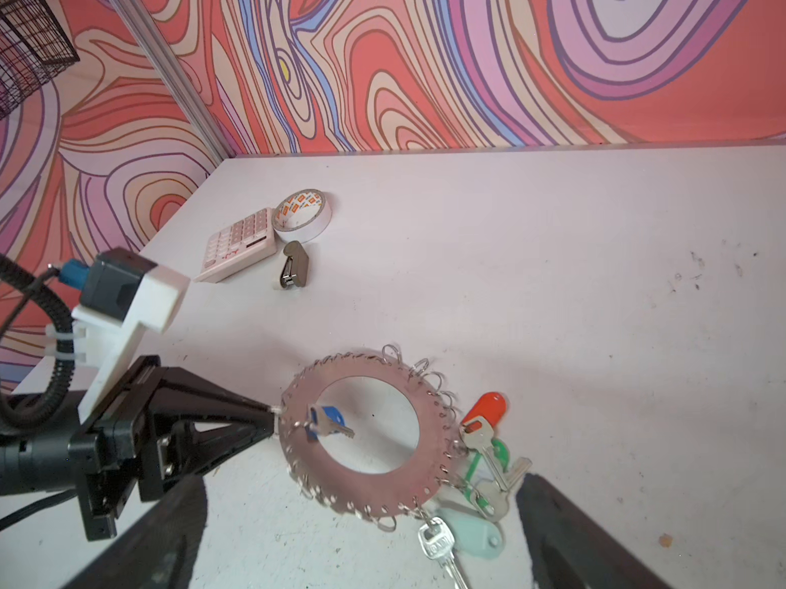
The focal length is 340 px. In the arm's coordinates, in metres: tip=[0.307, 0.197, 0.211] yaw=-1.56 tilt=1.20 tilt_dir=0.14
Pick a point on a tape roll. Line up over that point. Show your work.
Tape roll: at (298, 230)
Spot straight below the gripper: (445, 566)
Error right in the picture ≈ -0.142 m
Error up in the picture ≈ 0.371 m
Picture right, in the arm's axes = (cos(yaw), sin(yaw)) = (cos(-1.56), sin(-1.56)) = (0.011, -1.000)
Picture up, in the arm's axes = (-sin(yaw), cos(yaw)) = (1.000, 0.011)
Move = error right · picture right + error up · picture up = -0.142 · (0.011, -1.000) + 0.371 · (1.000, 0.011) = (0.369, 0.146) m
Goal = tip + move = (0.307, 0.197) + (0.369, 0.146) = (0.676, 0.343) m
Length of the move = √(0.369² + 0.146²) = 0.397 m
Lined up already (within 0.02 m)? 0.397 ≥ 0.02, so no
